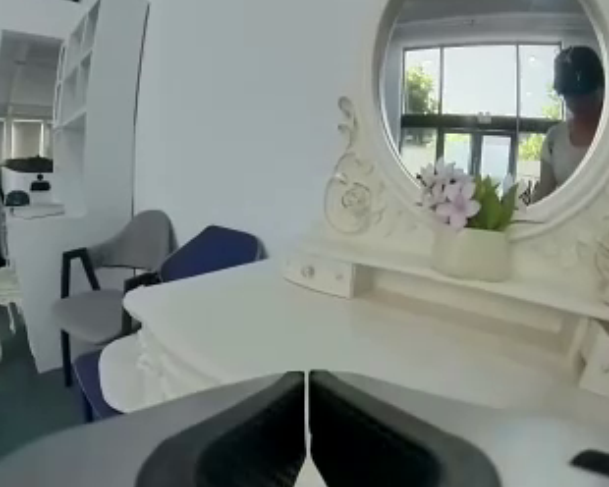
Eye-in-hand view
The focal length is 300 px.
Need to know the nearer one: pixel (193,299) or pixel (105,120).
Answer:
pixel (193,299)
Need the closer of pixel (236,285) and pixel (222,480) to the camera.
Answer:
pixel (222,480)
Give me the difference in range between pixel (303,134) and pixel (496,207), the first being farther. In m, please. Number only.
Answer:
0.326
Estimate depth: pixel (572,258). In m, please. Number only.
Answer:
0.402
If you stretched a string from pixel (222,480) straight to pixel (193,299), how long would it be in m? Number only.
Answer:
0.481
